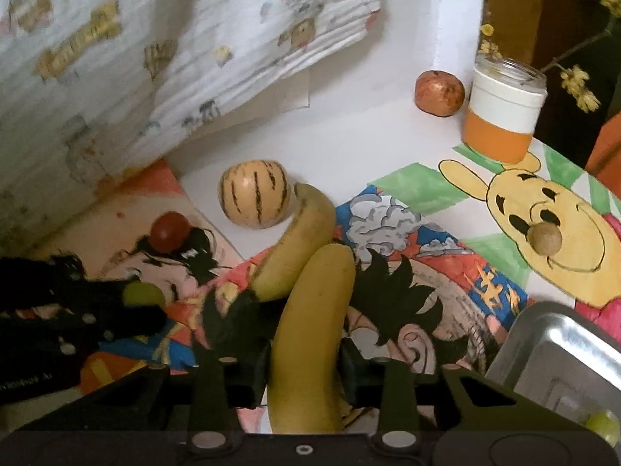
Query: What's the minimum gripper opening that fits around the striped melon at (x=255, y=195)? Use millimeters.
Result: 53 mm
Query: Where along the depth axis is the banana at (x=313, y=324), counting from the camera? Use millimeters.
Result: 134 mm
Query: the depth at the metal tray at (x=569, y=360)? Use millimeters.
Result: 148 mm
Query: Quick one: depth of the striped melon at (x=255, y=195)? Use millimeters.
Result: 206 mm
